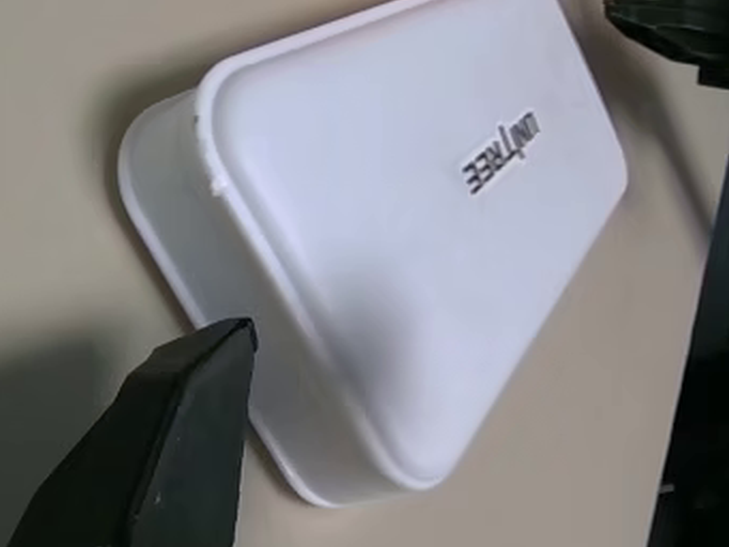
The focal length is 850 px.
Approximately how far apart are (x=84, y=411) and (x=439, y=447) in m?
0.06

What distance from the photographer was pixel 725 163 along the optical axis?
0.59 meters

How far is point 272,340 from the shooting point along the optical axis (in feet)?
0.48

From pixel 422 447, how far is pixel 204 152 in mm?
65

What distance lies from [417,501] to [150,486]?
0.369 feet

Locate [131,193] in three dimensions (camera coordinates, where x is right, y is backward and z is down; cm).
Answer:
(-3.9, -14.8, -1.4)

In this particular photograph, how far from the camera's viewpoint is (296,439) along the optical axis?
0.15 metres

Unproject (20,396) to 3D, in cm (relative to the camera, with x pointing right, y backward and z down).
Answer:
(-4.9, -12.5, 1.8)

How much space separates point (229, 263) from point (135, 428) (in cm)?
5.1

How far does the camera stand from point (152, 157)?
0.472 feet

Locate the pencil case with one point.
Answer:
(394, 219)

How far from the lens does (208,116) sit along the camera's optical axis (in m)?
0.14

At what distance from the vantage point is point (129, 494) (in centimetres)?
8.6

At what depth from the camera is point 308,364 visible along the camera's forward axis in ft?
0.47

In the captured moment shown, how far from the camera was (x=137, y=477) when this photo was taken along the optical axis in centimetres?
8.8
